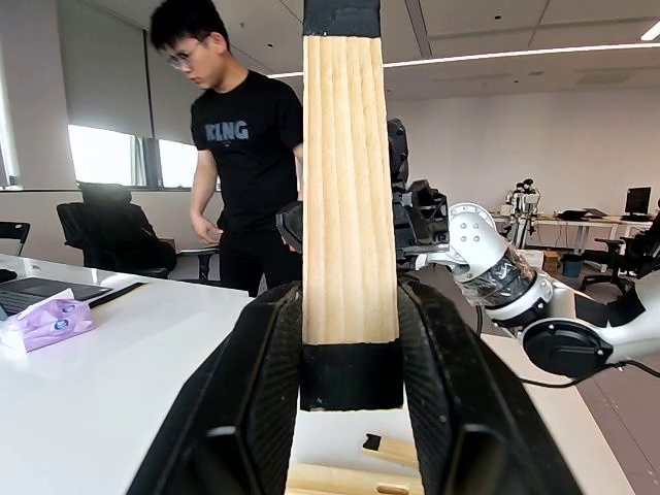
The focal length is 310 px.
Tell me the distance from the viewpoint to the leg near (350,206).
Options: 6.7 cm | 10.2 cm
10.2 cm
Is the surface at (68,404) in excess of 35 cm from the lens?
Options: Yes | No
Yes
The surface at (83,416) is less than 80 cm from camera, true?
Options: No | Yes
Yes
camera to the surface at (228,165) distance pls
Options: 46.6 cm | 147.1 cm | 68.4 cm | 100.3 cm
100.3 cm
Kindly provide the distance between the leg near (350,206) and the surface at (232,122).
Options: 100.1 cm | 46.4 cm
100.1 cm
Is the surface at (232,122) out past 43 cm from the camera?
Options: Yes | No
Yes
Say the depth of the surface at (588,350).
Options: 29.1 cm | 18.0 cm | 11.1 cm
29.1 cm
What is the true 3D distance from the surface at (81,441) to the surface at (588,350)?
Options: 56.4 cm | 118.1 cm
56.4 cm
